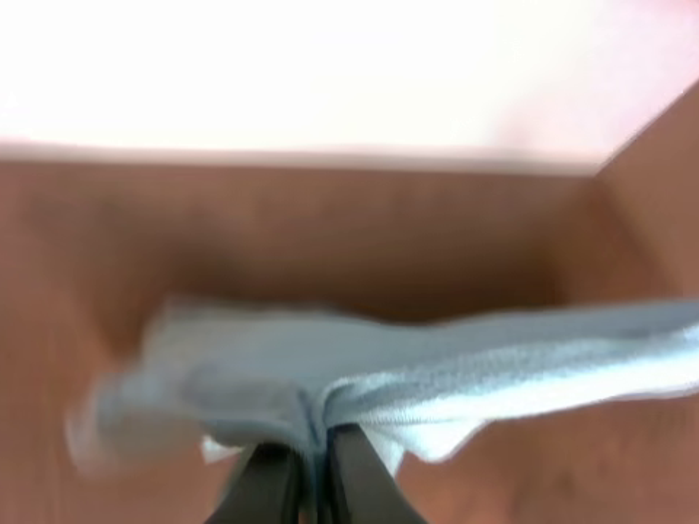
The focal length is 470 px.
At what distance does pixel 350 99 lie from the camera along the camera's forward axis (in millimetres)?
677

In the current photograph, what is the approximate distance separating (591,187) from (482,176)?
301 millimetres

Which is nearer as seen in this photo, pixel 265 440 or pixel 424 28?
pixel 265 440

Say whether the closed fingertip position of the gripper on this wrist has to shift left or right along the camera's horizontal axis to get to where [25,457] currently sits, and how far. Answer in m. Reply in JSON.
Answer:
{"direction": "left", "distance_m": 0.301}

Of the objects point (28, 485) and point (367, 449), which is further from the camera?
point (28, 485)

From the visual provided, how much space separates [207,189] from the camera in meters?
0.676

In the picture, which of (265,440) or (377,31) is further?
(377,31)

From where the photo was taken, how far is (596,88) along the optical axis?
828 millimetres

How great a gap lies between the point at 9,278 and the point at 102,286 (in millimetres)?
99

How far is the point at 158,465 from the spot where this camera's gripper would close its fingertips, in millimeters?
450

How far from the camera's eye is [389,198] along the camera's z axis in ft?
2.646

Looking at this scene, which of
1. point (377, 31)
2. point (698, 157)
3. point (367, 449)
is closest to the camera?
point (367, 449)

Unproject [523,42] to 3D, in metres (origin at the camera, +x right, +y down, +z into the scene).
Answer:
(0.246, -0.312, 0.688)

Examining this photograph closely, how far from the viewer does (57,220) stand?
0.564 m

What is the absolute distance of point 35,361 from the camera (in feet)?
1.546

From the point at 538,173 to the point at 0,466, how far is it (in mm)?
1007

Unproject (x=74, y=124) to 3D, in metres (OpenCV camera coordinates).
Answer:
(-0.344, -0.173, 0.566)

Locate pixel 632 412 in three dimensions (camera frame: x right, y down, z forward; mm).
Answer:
(429, 229, 747)

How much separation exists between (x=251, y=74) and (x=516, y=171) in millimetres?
603

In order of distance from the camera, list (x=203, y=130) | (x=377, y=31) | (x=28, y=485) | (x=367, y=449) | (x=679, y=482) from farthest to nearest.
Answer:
(x=679, y=482) → (x=203, y=130) → (x=377, y=31) → (x=28, y=485) → (x=367, y=449)

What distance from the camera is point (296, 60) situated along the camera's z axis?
59.2 centimetres

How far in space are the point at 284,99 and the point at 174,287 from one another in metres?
0.292

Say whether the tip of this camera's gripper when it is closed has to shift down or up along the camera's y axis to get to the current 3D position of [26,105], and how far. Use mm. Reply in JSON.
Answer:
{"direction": "up", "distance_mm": 218}

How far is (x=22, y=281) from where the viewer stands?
509 millimetres

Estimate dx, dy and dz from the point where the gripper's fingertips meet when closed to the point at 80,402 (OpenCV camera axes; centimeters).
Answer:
(-27.1, 11.2, 37.3)

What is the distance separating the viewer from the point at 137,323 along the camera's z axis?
533mm

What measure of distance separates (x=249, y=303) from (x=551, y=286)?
0.529 m
